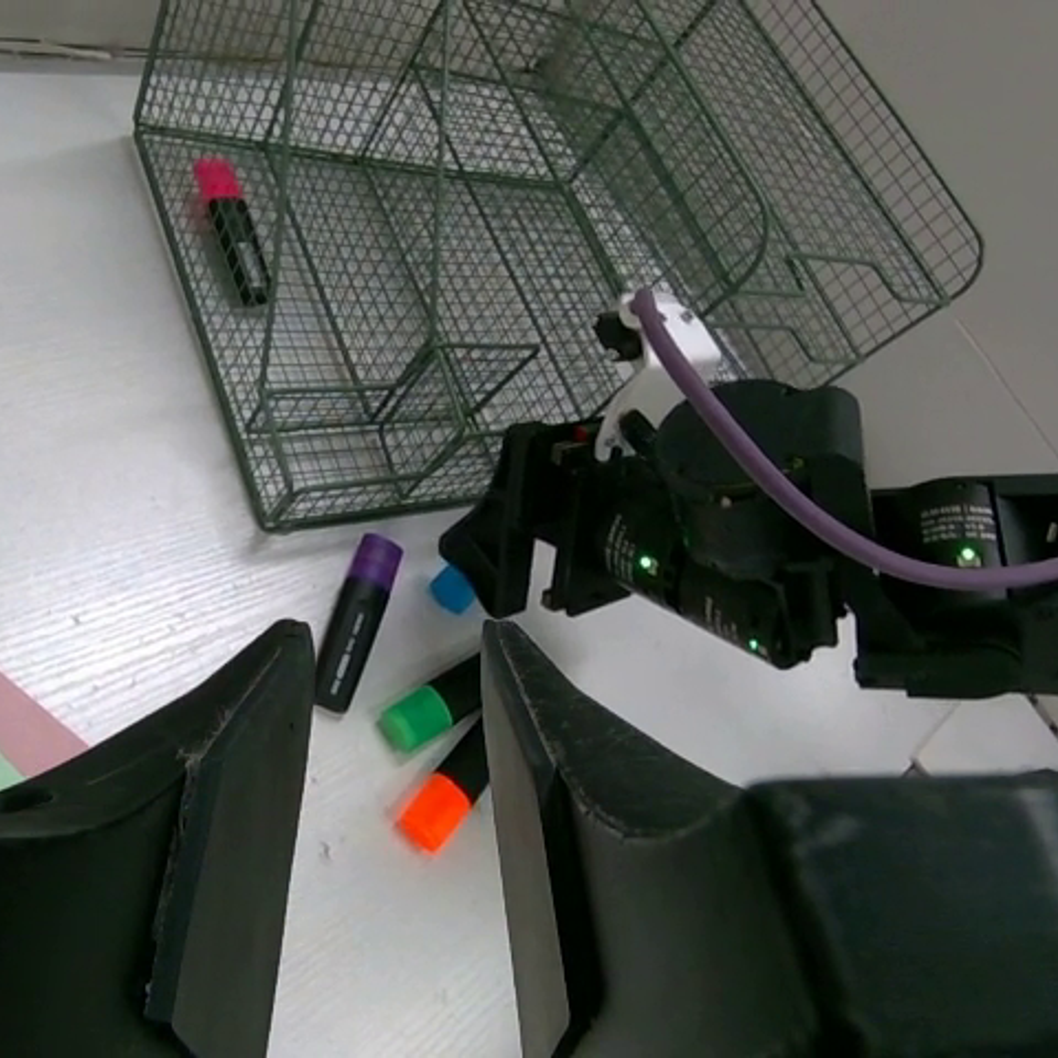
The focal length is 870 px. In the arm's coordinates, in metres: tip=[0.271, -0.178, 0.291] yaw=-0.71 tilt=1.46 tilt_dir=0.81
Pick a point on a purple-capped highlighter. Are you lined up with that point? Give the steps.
Purple-capped highlighter: pixel (358, 618)
Spot straight below the gripper: (120, 898)
Offset right in the picture ~ 0.095 m
Offset up in the picture ~ 0.145 m
Picture right, in the arm's axes = (cos(yaw), sin(yaw)) = (cos(-0.71), sin(-0.71)) = (0.758, -0.652)
Picture up, in the arm's axes = (-sin(yaw), cos(yaw)) = (0.652, 0.758)
Move = offset right * picture right + offset up * picture up = 0.095 * (0.758, -0.652) + 0.145 * (0.652, 0.758) = (0.167, 0.048) m
New position = tip + move = (0.271, -0.178) + (0.167, 0.048) = (0.438, -0.130) m
Distance to move = sqrt(0.167**2 + 0.048**2) = 0.174 m
Lined up (within 0.02 m)? 0.174 >= 0.02, so no
